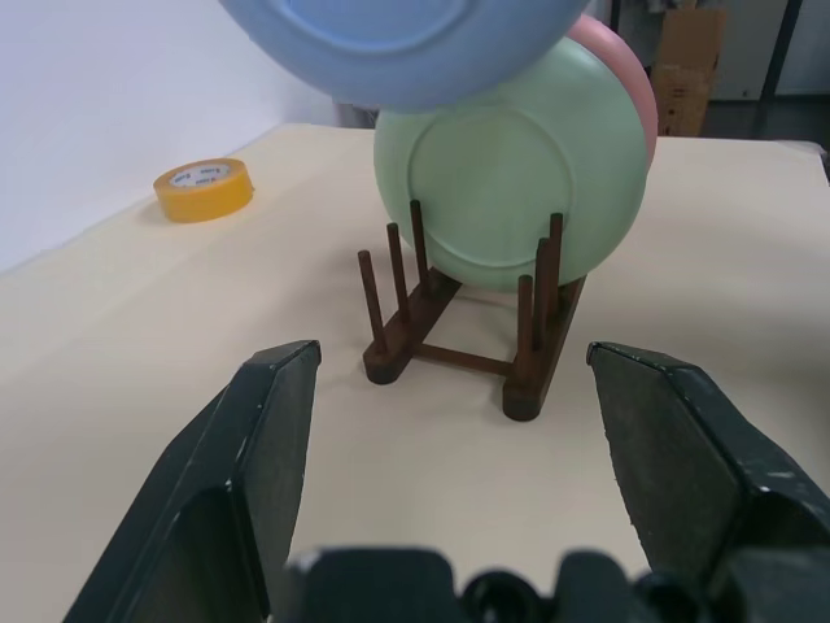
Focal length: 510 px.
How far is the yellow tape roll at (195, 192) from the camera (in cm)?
54.8
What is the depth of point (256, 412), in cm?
6.9
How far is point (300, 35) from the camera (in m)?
0.186
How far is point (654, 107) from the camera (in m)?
0.299
